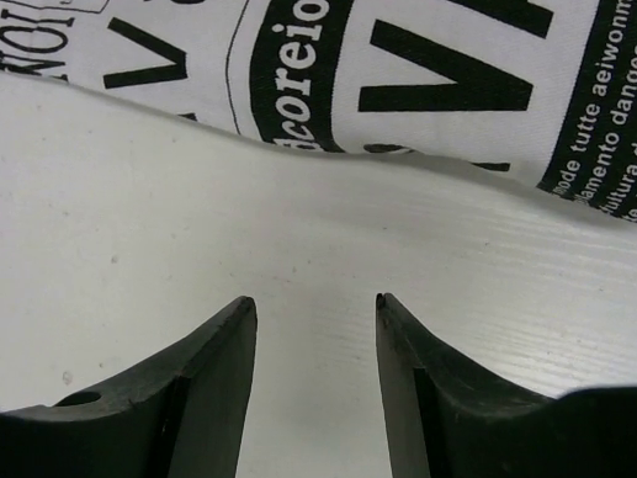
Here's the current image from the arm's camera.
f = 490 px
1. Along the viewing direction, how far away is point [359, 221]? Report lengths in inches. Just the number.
8.0
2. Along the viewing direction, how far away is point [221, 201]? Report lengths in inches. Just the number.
8.6
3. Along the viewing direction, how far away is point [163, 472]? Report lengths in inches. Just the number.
2.5
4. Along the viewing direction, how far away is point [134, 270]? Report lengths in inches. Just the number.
9.5
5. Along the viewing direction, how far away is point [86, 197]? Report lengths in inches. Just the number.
9.5
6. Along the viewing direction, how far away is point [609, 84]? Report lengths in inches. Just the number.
5.4
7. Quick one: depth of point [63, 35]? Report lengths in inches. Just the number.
8.4
